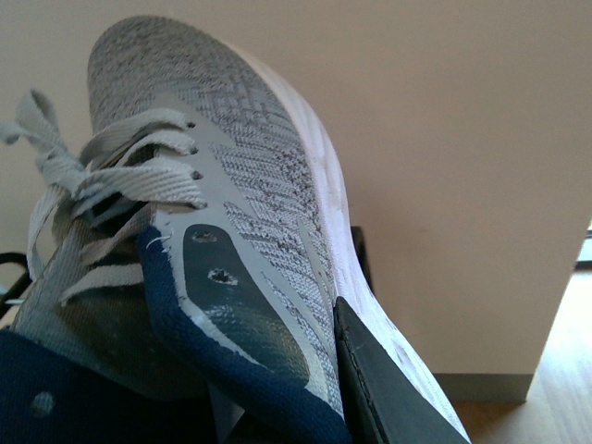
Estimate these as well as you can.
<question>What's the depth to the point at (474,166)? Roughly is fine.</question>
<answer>Around 36 centimetres.</answer>
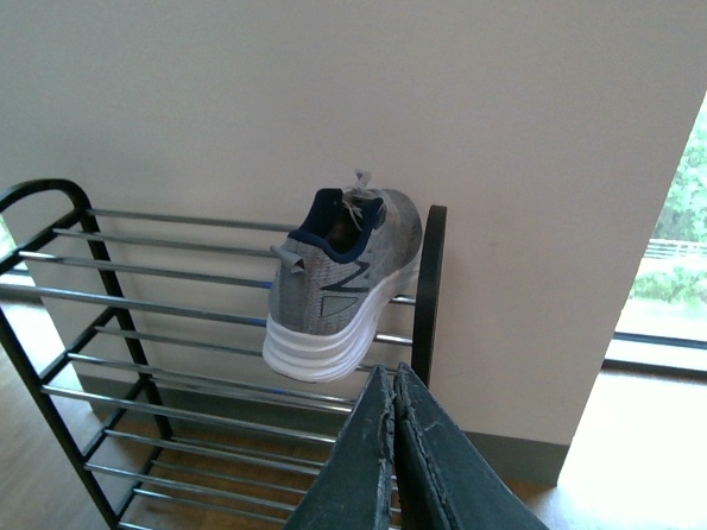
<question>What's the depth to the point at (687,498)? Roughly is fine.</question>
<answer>Around 83 centimetres.</answer>
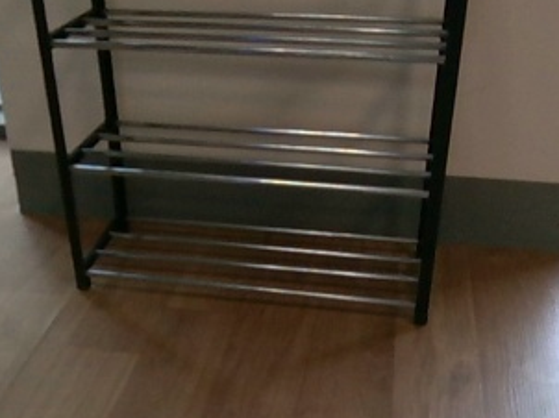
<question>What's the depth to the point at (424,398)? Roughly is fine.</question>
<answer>Around 88 centimetres.</answer>
